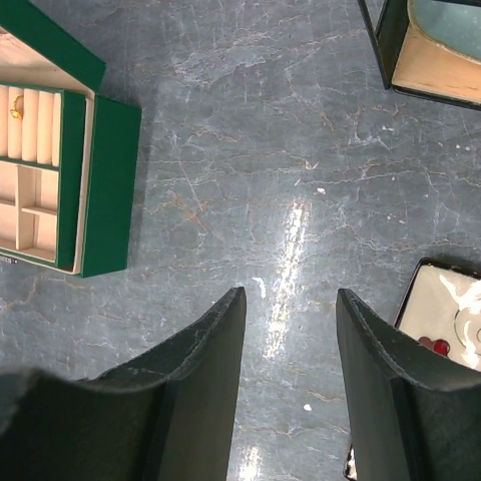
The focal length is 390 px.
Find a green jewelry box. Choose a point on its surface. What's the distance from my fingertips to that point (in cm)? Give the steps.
Where the fingertips would meet: pixel (290, 296), depth ≈ 14.9 cm
Green jewelry box: pixel (58, 142), depth ≈ 33.6 cm
Ahead = object depth - fingertip depth = 33.6 - 14.9 = 18.7 cm
Right of the fingertips ≈ -20.3 cm
Down from the fingertips ≈ -10.6 cm
Distance = √(ahead² + right² + down²) = √(18.7² + (-20.3)² + (-10.6)²) = 29.6 cm
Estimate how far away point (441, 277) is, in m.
0.30
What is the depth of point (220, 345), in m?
0.10
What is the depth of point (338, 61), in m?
0.33
